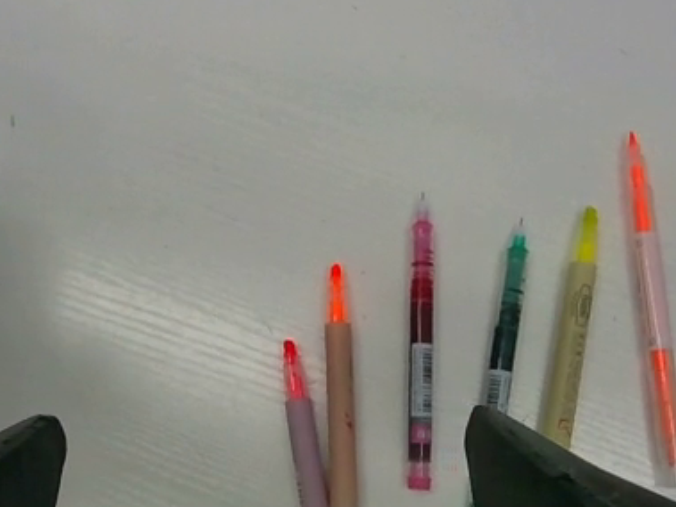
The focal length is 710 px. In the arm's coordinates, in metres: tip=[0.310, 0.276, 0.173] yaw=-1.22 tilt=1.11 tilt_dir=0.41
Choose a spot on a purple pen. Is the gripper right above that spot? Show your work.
Purple pen: at (302, 415)
Spot straight below the gripper: (319, 467)
Gap right in the picture ≈ -0.006 m
Gap up in the picture ≈ 0.020 m
Picture right, in the arm's axes = (cos(yaw), sin(yaw)) = (cos(-1.22), sin(-1.22)) = (0.344, -0.939)
Picture up, in the arm's axes = (-sin(yaw), cos(yaw)) = (0.939, 0.344)
Move = gap right × picture right + gap up × picture up = -0.006 × (0.344, -0.939) + 0.020 × (0.939, 0.344) = (0.017, 0.013) m
Goal = tip + move = (0.310, 0.276) + (0.017, 0.013) = (0.327, 0.289) m
Distance to move = √(0.017² + 0.013²) = 0.021 m
Lined up (within 0.02 m)? 0.021 ≥ 0.02, so no
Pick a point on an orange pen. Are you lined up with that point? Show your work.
Orange pen: at (646, 243)
Spot straight below the gripper: (319, 467)
Gap right in the picture ≈ 0.135 m
Gap up in the picture ≈ 0.086 m
Picture right, in the arm's axes = (cos(yaw), sin(yaw)) = (cos(-1.22), sin(-1.22)) = (0.344, -0.939)
Picture up, in the arm's axes = (-sin(yaw), cos(yaw)) = (0.939, 0.344)
Move = gap right × picture right + gap up × picture up = 0.135 × (0.344, -0.939) + 0.086 × (0.939, 0.344) = (0.127, -0.097) m
Goal = tip + move = (0.310, 0.276) + (0.127, -0.097) = (0.437, 0.179) m
Distance to move = √(0.127² + (-0.097)²) = 0.160 m
Lined up (within 0.02 m)? 0.160 ≥ 0.02, so no
